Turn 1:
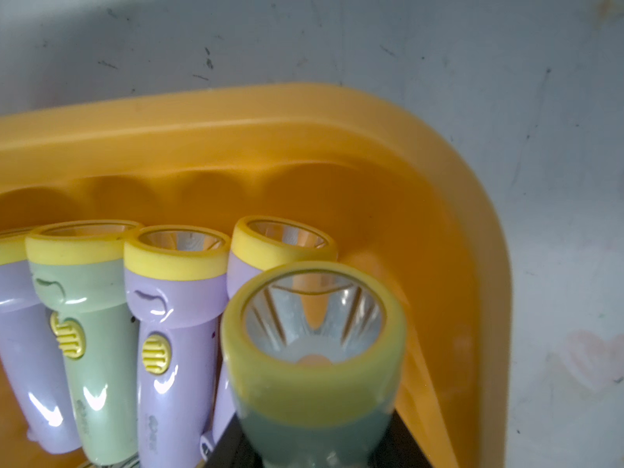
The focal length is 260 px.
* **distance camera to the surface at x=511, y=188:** 0.13 meters
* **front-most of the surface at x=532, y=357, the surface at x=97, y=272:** the surface at x=97, y=272
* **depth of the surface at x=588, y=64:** 0.12 meters
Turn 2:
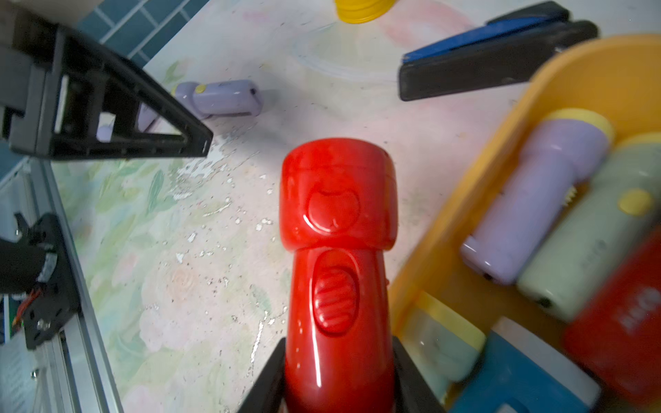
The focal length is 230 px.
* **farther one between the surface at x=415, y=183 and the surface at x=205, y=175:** the surface at x=205, y=175
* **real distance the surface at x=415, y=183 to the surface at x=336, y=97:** 0.15 meters
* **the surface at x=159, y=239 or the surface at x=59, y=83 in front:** the surface at x=59, y=83
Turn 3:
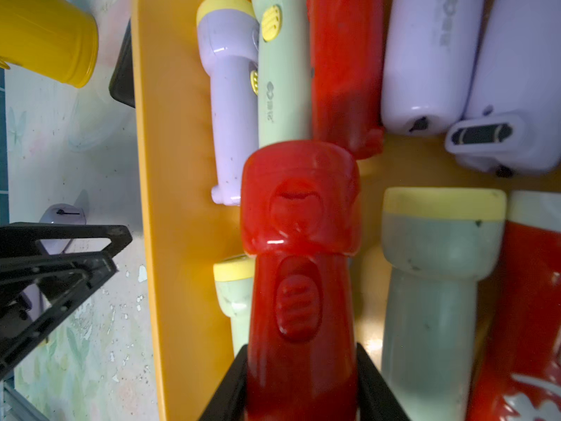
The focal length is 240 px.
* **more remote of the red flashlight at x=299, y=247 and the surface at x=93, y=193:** the surface at x=93, y=193
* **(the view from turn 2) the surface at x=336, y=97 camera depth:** 0.30 meters
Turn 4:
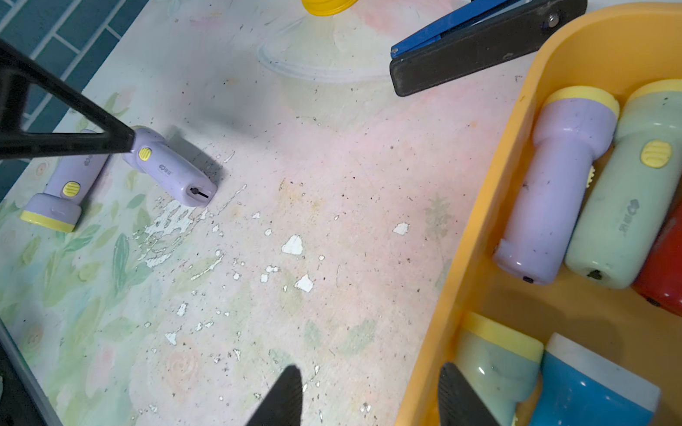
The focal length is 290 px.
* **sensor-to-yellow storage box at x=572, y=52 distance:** 0.17 meters
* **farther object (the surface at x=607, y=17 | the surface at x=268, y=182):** the surface at x=268, y=182
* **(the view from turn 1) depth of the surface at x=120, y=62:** 0.14 meters
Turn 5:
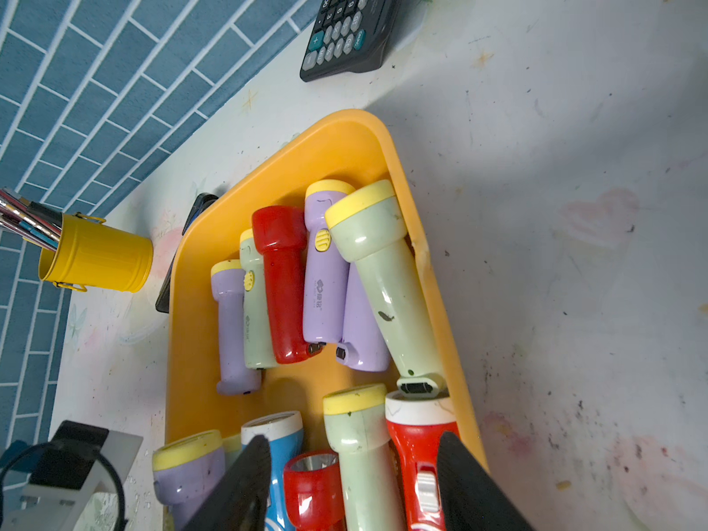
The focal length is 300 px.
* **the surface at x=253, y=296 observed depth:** 0.27 meters
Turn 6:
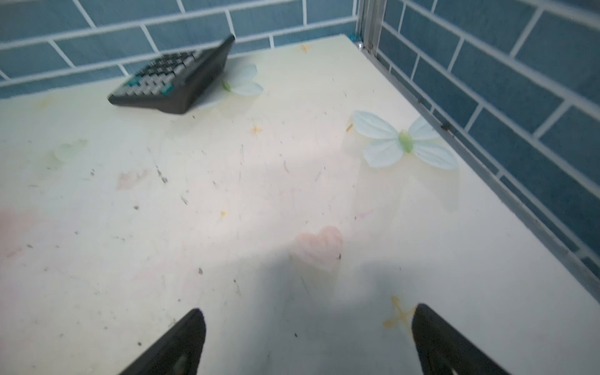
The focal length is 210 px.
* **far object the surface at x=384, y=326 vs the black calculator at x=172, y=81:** the black calculator at x=172, y=81
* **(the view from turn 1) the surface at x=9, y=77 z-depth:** 0.15 meters
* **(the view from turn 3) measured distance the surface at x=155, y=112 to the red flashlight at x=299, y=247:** 0.14 meters
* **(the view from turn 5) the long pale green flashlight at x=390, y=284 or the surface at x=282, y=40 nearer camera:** the long pale green flashlight at x=390, y=284
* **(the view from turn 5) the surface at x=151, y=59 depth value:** 0.43 meters
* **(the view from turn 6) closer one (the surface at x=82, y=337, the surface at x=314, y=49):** the surface at x=82, y=337
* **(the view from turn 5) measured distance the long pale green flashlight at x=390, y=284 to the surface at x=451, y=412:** 0.07 meters
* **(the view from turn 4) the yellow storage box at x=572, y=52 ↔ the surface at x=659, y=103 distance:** 0.06 meters
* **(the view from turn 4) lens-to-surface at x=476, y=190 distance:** 0.23 meters
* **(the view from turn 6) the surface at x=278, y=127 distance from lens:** 0.24 meters
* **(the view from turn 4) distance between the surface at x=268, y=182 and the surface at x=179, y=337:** 0.16 meters
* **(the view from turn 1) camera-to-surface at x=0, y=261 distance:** 0.12 meters
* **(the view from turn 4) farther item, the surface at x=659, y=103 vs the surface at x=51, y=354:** the surface at x=51, y=354
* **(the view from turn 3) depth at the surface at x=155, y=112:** 0.15 meters
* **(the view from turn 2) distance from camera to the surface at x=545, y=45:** 0.20 meters
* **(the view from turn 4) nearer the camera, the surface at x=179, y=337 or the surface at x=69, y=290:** the surface at x=179, y=337
